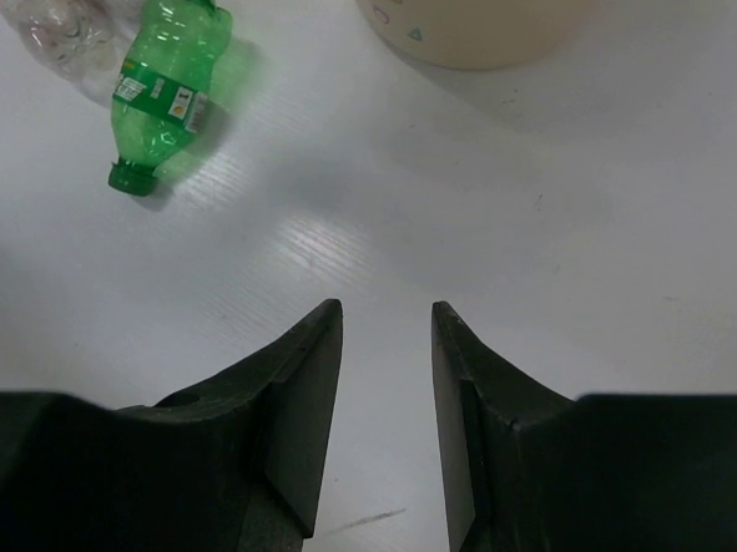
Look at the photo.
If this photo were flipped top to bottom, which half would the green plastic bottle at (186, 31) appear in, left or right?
left
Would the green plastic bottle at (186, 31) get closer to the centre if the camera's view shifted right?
no
